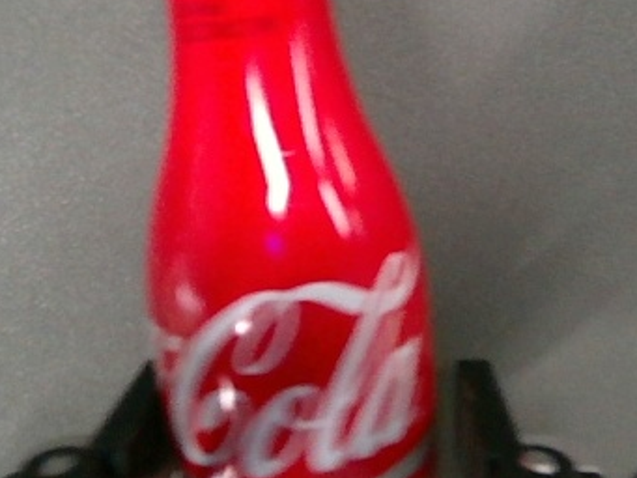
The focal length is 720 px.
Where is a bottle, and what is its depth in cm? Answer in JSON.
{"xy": [286, 282], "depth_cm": 11.1}
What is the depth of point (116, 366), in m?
0.159
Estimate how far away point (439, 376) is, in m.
0.163
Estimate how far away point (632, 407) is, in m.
0.168
